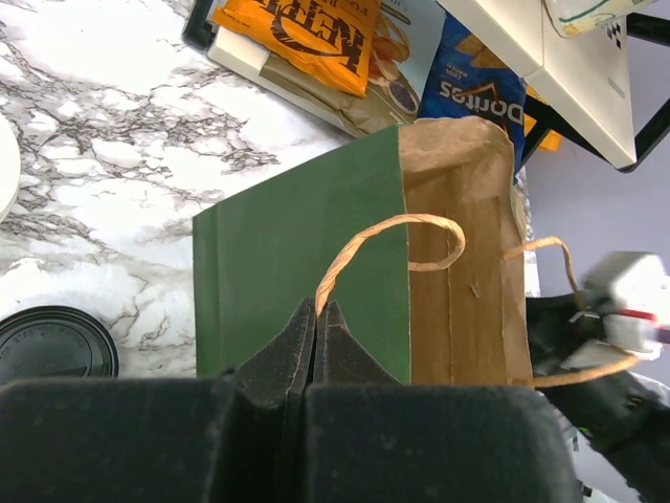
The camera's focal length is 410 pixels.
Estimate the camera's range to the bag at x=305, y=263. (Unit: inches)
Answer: About 9.0 in.
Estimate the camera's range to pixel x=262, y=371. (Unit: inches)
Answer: About 3.2 in.
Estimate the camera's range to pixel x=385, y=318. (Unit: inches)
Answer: About 6.9 in.
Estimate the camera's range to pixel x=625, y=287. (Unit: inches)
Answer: About 9.2 in.
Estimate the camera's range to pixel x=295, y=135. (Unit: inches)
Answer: About 18.9 in.
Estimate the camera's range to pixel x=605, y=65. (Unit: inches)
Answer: About 19.3 in.
